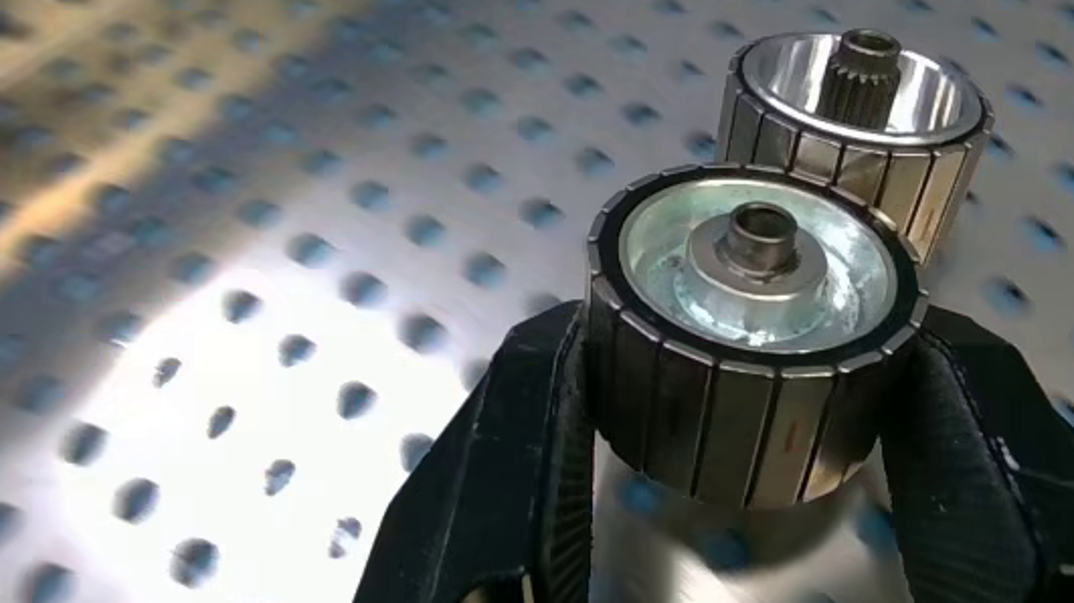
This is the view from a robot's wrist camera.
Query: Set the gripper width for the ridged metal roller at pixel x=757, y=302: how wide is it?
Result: It's about 33 millimetres across.
